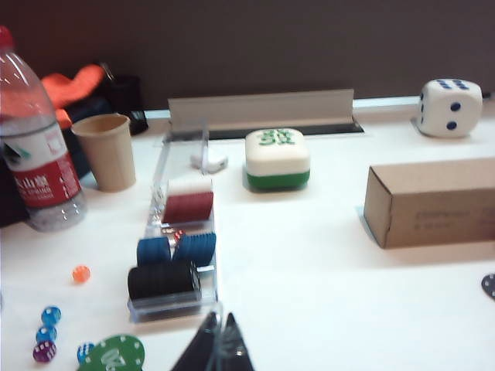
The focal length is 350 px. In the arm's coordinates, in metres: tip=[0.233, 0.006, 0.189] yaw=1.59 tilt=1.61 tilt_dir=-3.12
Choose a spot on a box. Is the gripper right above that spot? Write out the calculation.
Box: pixel (427, 202)
Spot straight below the gripper: below the image
Offset right in the image ≈ 0.166 m
Offset up in the image ≈ 0.233 m
Image right, in the arm's axes = (cos(yaw), sin(yaw)) = (cos(1.59), sin(1.59)) = (-0.019, 1.000)
Image up, in the arm's axes = (-sin(yaw), cos(yaw)) = (-1.000, -0.019)
Move = offset right × image right + offset up × image up = 0.166 × (-0.019, 1.000) + 0.233 × (-1.000, -0.019) = (-0.236, 0.162) m
Target = tip + move = (0.233, 0.006) + (-0.236, 0.162) = (-0.003, 0.168) m
Distance to move = √((-0.236)² + 0.162²) = 0.286 m
Lined up (within 0.02 m)? 0.286 ≥ 0.02, so no
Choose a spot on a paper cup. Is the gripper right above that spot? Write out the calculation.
Paper cup: pixel (104, 135)
Spot straight below the gripper: below the image
Offset right in the image ≈ -0.192 m
Offset up in the image ≈ 0.362 m
Image right, in the arm's axes = (cos(yaw), sin(yaw)) = (cos(1.59), sin(1.59)) = (-0.019, 1.000)
Image up, in the arm's axes = (-sin(yaw), cos(yaw)) = (-1.000, -0.019)
Move = offset right × image right + offset up × image up = -0.192 × (-0.019, 1.000) + 0.362 × (-1.000, -0.019) = (-0.358, -0.199) m
Target = tip + move = (0.233, 0.006) + (-0.358, -0.199) = (-0.125, -0.193) m
Distance to move = √((-0.358)² + (-0.199)²) = 0.410 m
Lined up (within 0.02 m)? 0.410 ≥ 0.02, so no
